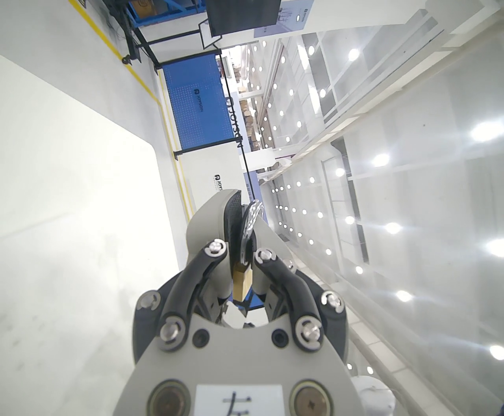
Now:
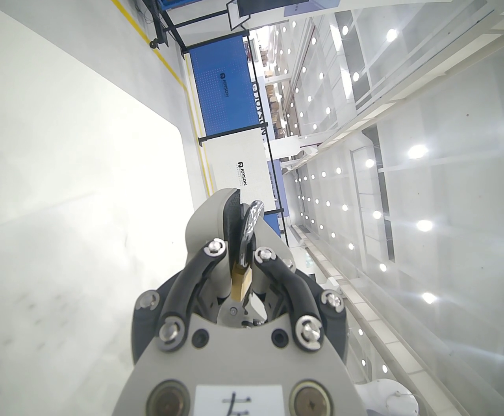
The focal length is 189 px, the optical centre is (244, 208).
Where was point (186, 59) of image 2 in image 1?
[159, 74]
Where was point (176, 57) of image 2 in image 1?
[149, 72]
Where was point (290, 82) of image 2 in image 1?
[263, 98]
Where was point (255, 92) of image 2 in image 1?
[229, 107]
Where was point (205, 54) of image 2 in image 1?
[178, 71]
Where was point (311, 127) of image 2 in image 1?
[284, 139]
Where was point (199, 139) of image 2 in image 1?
[174, 153]
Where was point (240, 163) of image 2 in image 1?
[217, 175]
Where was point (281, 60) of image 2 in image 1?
[253, 76]
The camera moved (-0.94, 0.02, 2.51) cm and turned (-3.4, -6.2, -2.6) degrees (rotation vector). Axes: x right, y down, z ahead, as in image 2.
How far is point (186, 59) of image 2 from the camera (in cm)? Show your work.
Same point in image 1: (159, 74)
Lens distortion: too large to triangulate
Depth by eye ~ 313.6 cm
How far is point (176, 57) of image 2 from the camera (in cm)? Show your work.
Same point in image 1: (149, 72)
Lens distortion: too large to triangulate
Depth by eye ~ 269.8 cm
